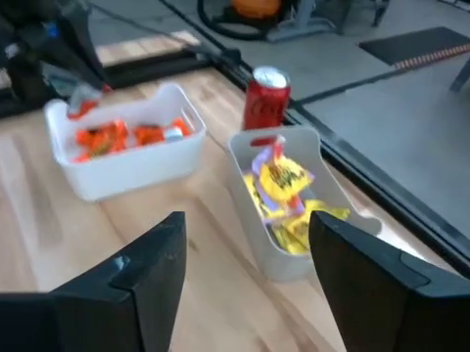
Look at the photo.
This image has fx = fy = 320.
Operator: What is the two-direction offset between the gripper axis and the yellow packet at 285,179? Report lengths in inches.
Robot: Right 2.6 inches, down 3.8 inches.
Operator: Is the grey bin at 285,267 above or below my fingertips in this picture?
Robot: Below.
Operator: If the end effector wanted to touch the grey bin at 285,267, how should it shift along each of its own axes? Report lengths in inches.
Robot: Right 2.1 inches, down 6.2 inches, forward 7.5 inches.
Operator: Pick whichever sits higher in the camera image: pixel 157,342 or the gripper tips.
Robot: The gripper tips.
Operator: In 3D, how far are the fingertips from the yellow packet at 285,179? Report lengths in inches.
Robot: 12.3 inches.
